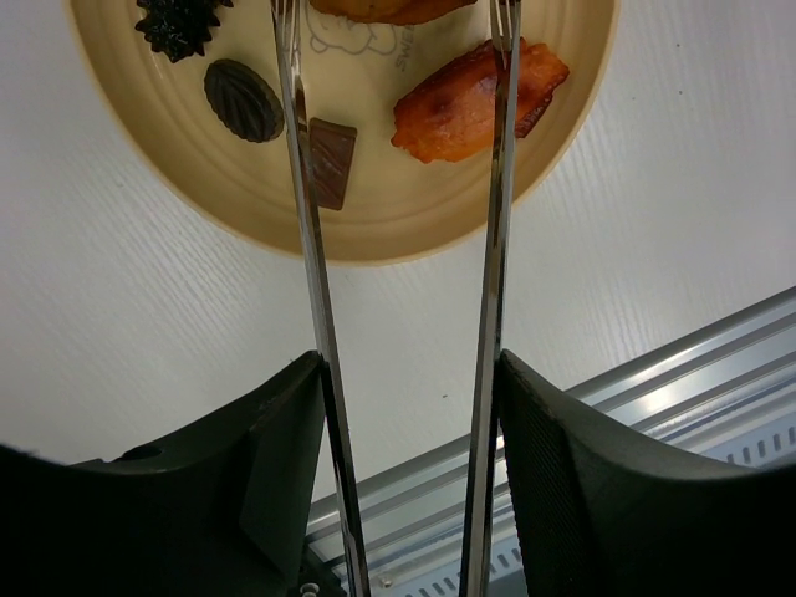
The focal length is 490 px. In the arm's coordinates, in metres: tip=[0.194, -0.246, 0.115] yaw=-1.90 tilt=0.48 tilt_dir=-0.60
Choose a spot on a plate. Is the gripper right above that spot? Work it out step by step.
Plate: at (407, 210)
Spot straight below the gripper: (385, 272)
Error right in the picture ≈ 0.012 m
Error up in the picture ≈ 0.023 m
Picture right, in the arm's axes = (cos(yaw), sin(yaw)) = (cos(-1.90), sin(-1.90)) = (-0.323, -0.946)
Picture up, in the arm's axes = (-sin(yaw), cos(yaw)) = (0.946, -0.323)
Move = error right * picture right + error up * picture up = 0.012 * (-0.323, -0.946) + 0.023 * (0.946, -0.323) = (0.018, -0.019) m
Target = tip + move = (0.194, -0.246) + (0.018, -0.019) = (0.212, -0.265) m
Distance to move = sqrt(0.018^2 + (-0.019)^2) = 0.026 m
Lined up (within 0.02 m)? 0.026 >= 0.02, so no
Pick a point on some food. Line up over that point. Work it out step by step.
Food: at (241, 98)
Spot straight below the gripper: (385, 272)
Error right in the picture ≈ -0.056 m
Error up in the picture ≈ 0.074 m
Picture right, in the arm's axes = (cos(yaw), sin(yaw)) = (cos(-1.90), sin(-1.90)) = (-0.323, -0.946)
Picture up, in the arm's axes = (-sin(yaw), cos(yaw)) = (0.946, -0.323)
Move = error right * picture right + error up * picture up = -0.056 * (-0.323, -0.946) + 0.074 * (0.946, -0.323) = (0.088, 0.029) m
Target = tip + move = (0.194, -0.246) + (0.088, 0.029) = (0.282, -0.217) m
Distance to move = sqrt(0.088^2 + 0.029^2) = 0.093 m
Lined up before moving (within 0.02 m)? 0.093 >= 0.02, so no
